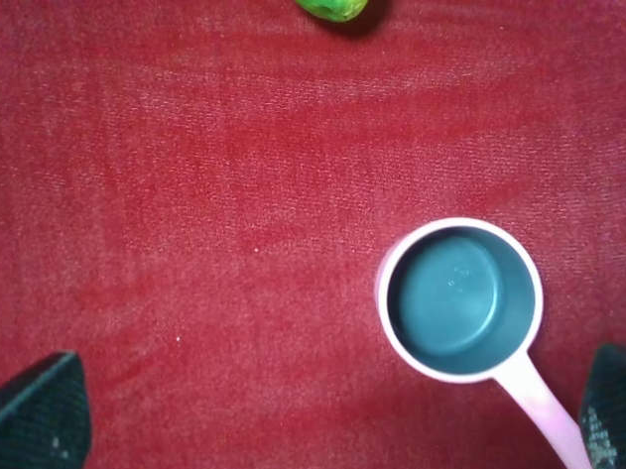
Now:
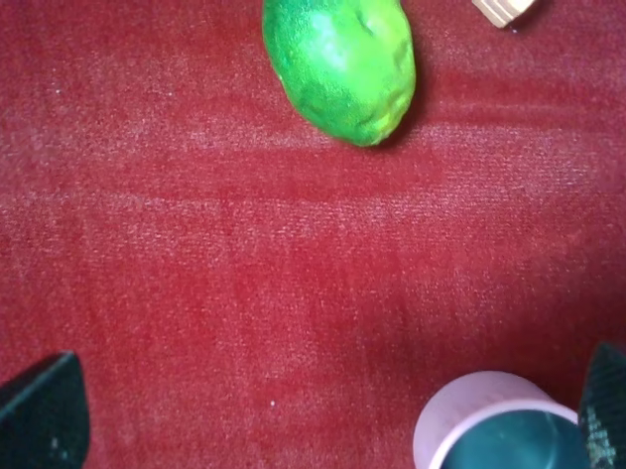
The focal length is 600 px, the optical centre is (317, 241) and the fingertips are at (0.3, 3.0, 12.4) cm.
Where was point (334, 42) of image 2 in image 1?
out of view
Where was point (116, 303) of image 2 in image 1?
[127, 158]
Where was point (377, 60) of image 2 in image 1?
out of view
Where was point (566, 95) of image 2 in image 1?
[506, 1]
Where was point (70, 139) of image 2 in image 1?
[99, 19]
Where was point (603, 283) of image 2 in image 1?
[538, 157]
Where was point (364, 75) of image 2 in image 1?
out of view
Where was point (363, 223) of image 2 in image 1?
[338, 99]
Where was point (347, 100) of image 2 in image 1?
out of view
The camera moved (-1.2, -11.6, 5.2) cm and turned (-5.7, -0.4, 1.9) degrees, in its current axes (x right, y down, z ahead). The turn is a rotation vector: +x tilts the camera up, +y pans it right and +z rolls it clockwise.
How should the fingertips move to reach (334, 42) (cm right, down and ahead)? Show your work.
Same point in image 1: out of view, so can't triangulate
Estimated depth ~ 24.4 cm
Right of the camera = (x - centre x) * depth / focal length = (334 - 317) * 24.4 / 600 = 0.7 cm
Down from the camera = (y - centre y) * depth / focal length = (42 - 241) * 24.4 / 600 = -8.1 cm
From the fingertips = (right, down, depth) - fingertips = (0.7, -8.1, 24.4) - (0.3, 3.0, 12.4) = (0.4, -11.1, 12.0) cm
Is that point where the fingertips would close? no
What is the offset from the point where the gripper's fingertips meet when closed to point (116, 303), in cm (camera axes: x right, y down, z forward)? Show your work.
Same point in image 1: (127, 158)
Lens distortion: small
Corrected for the turn = (127, 158) rotated by (5.7, 0.4, -1.9) degrees = (124, 103)
Shift in y = 103 - 303 = -200 px
Pixels from centre = 103 - 241 = -138 px
Depth = (focal length * move down - pixels from centre * move ahead) / shift = (600 * (-11.6) - (-138) * 5.2) / (-200) = (-6960 - (-717.6)) / (-200) = -6242.4 / (-200) = 31.2 cm
Right of the camera = (x - centre x) * depth / focal length = (116 - 317) * 31.2 / 600 = -10.5 cm
Down from the camera = (y - centre y) * depth / focal length = (303 - 241) * 31.2 / 600 = 3.2 cm
From the fingertips = (right, down, depth) - fingertips = (-10.5, 3.2, 31.2) - (0.3, 3.0, 12.4) = (-10.8, 0.2, 18.8) cm
Is that point where the fingertips would close? no
